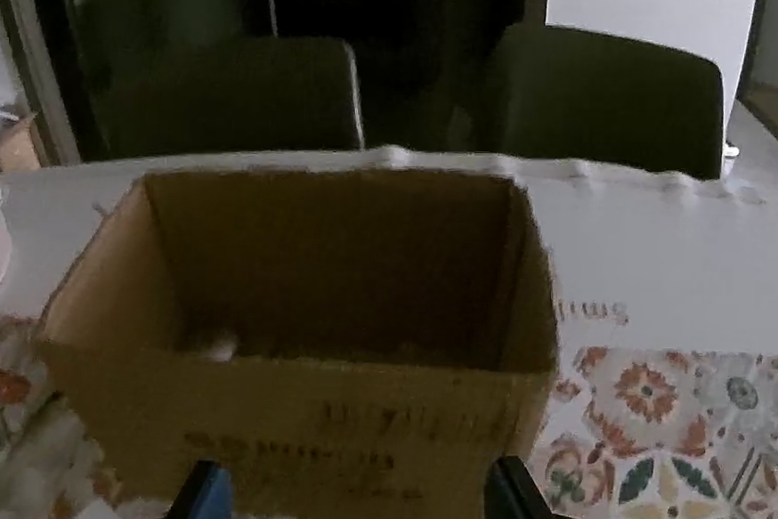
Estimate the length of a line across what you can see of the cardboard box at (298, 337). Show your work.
True span: about 19.6 cm
Opposite edges: (287, 514), (309, 173)
Span in pixels = sqrt((309 - 287)^2 + (514 - 173)^2) = 342 px
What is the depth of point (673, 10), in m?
1.067
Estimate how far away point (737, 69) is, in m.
1.137
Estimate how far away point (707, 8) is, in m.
1.035
